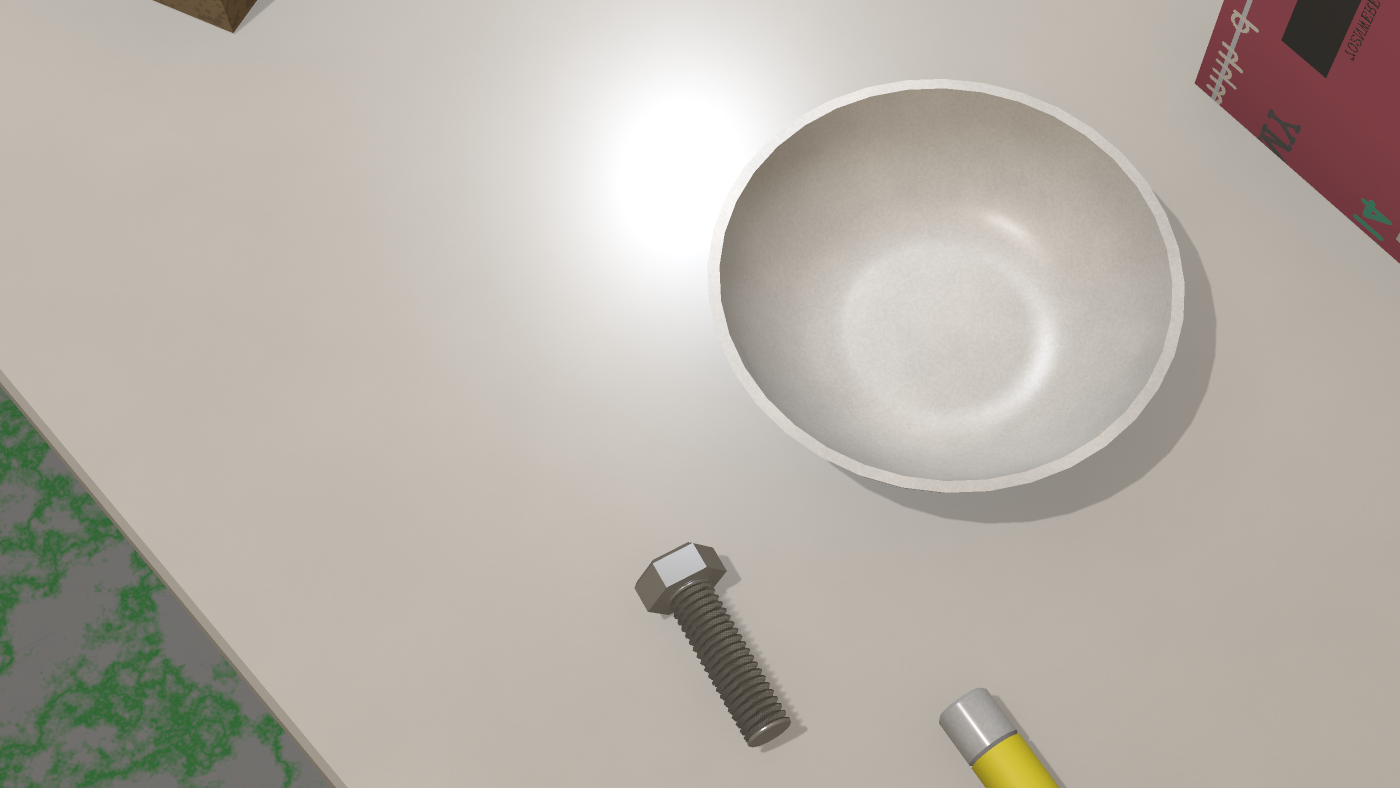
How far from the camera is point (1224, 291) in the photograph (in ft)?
1.711

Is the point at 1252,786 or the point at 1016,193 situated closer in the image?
the point at 1252,786

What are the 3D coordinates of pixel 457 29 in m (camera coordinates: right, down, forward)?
(-0.069, -0.103, 0.563)

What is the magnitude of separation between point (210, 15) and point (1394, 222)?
0.327 meters

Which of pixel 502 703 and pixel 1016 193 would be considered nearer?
pixel 502 703

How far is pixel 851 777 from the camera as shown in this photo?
465 mm

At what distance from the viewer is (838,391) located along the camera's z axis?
505 mm

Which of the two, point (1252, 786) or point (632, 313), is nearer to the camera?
point (1252, 786)

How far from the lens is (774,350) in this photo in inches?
19.76

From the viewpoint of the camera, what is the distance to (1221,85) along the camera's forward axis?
1.773 feet

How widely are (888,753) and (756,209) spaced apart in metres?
0.141

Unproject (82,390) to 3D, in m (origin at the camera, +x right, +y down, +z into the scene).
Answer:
(-0.160, -0.001, 0.514)

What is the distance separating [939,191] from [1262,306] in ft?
0.293

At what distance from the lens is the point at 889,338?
51.2 centimetres

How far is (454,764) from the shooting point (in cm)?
46.8

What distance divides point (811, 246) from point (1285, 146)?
0.132 metres

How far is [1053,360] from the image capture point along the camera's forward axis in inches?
20.02
